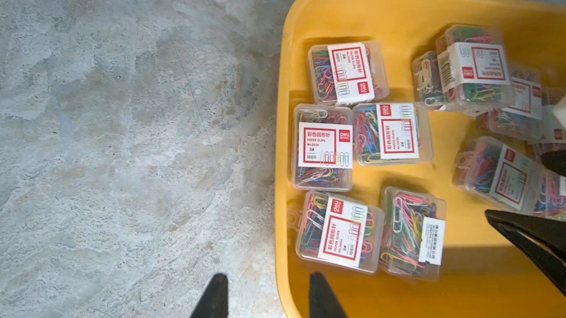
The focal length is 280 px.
### Please say distance from gripper finger tip until the yellow storage tray at pixel (477, 303).
24.6 centimetres

